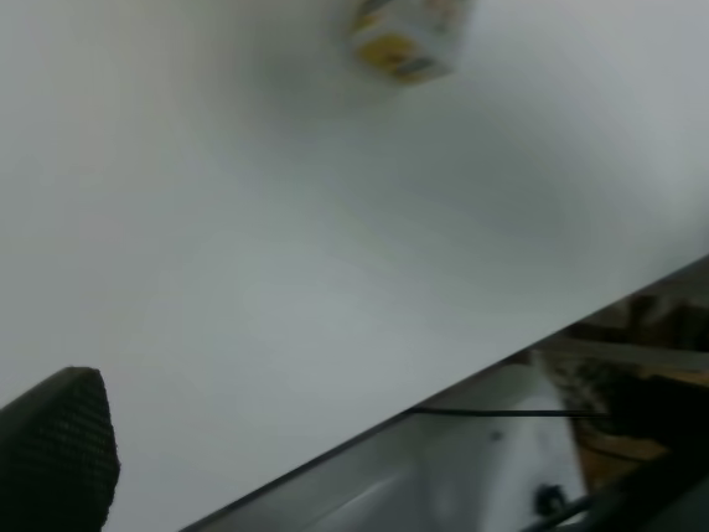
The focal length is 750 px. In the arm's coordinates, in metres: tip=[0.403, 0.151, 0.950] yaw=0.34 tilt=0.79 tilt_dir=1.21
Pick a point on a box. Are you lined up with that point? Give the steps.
Box: at (415, 0)
Spot straight below the gripper: (113, 391)
Gap right in the picture ≈ 0.115 m
Gap up in the picture ≈ 0.168 m
Picture right, in the arm's axes = (cos(yaw), sin(yaw)) = (cos(0.34), sin(0.34)) = (0.943, 0.333)
Picture up, in the arm's axes = (-sin(yaw), cos(yaw)) = (-0.333, 0.943)
Move = gap right × picture right + gap up × picture up = 0.115 × (0.943, 0.333) + 0.168 × (-0.333, 0.943) = (0.053, 0.197) m
Goal = tip + move = (0.403, 0.151) + (0.053, 0.197) = (0.456, 0.348) m
Distance to move = √(0.053² + 0.197²) = 0.204 m
Lined up (within 0.02 m)? 0.204 ≥ 0.02, so no
